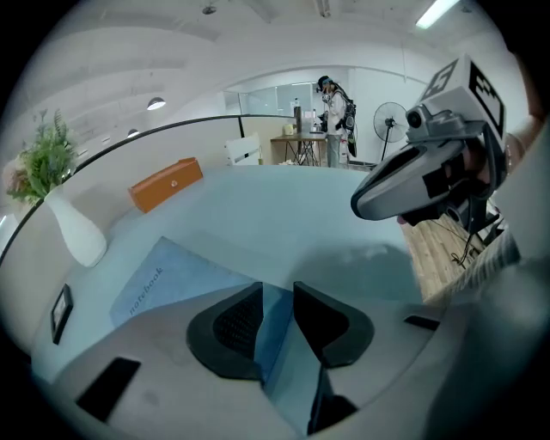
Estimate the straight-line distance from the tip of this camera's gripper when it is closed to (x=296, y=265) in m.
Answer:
0.035

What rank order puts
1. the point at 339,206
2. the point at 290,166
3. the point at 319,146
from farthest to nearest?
the point at 319,146, the point at 290,166, the point at 339,206

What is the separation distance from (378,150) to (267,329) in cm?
373.8

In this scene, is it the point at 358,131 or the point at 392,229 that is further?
the point at 358,131

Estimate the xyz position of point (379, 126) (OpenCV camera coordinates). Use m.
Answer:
(2.297, -2.112, 2.094)

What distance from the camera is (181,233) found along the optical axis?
203mm

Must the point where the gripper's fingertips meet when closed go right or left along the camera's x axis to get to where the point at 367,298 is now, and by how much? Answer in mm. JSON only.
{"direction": "right", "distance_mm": 80}

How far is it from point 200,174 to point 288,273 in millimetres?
481

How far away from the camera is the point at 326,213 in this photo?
20.8 cm

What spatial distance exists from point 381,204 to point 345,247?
0.274ft

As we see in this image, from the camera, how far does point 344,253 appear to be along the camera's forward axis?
0.146 metres

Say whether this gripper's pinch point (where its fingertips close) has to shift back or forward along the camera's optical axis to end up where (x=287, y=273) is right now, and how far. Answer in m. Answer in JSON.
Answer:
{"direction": "forward", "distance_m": 0.025}

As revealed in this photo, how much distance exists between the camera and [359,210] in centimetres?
9.5

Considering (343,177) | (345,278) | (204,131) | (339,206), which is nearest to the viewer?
(345,278)

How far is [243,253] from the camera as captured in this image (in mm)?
161

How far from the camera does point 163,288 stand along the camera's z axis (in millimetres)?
113

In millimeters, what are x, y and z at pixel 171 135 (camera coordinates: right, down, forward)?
(-501, -403, 448)

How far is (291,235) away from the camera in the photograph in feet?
0.588

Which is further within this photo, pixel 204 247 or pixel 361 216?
pixel 204 247

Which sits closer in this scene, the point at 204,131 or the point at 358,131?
the point at 204,131

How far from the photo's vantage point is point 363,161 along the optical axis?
2.671 metres

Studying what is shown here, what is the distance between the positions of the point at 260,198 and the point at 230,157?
531mm

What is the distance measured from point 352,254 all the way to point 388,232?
0.264 feet

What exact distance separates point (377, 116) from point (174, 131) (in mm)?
3653

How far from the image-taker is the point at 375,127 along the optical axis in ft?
7.030

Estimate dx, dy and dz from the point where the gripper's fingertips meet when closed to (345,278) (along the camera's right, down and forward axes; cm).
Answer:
(6.3, 0.8, 1.1)

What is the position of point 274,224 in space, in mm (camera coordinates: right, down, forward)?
(-4, 7, 199)
